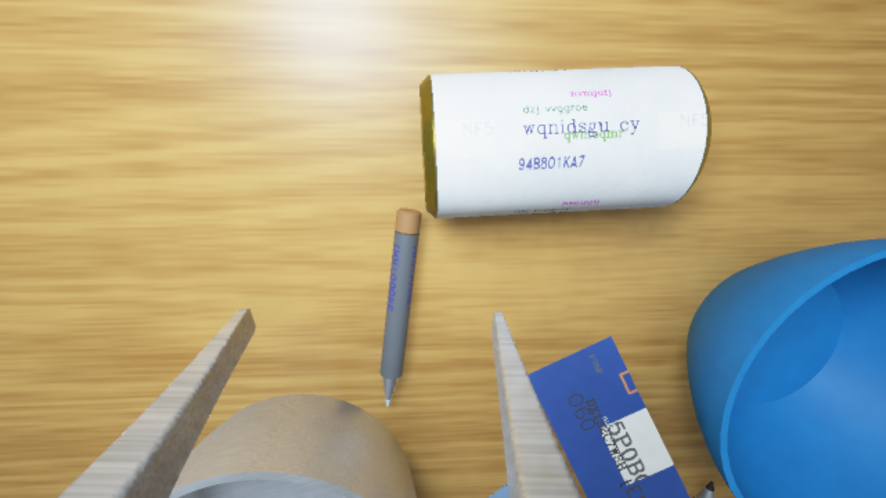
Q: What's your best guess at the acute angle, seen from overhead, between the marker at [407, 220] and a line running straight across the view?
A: 82 deg
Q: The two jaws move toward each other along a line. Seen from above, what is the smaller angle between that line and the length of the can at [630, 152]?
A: 3 deg
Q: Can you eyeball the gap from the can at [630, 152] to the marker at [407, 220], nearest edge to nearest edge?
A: 1 centimeter
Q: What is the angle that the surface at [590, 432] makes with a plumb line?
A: 76 deg
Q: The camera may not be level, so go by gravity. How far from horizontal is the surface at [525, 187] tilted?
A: 31 deg
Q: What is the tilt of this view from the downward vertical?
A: 16 deg
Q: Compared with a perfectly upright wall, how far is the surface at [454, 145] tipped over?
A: 87 deg
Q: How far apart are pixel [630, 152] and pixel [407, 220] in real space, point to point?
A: 11 centimeters
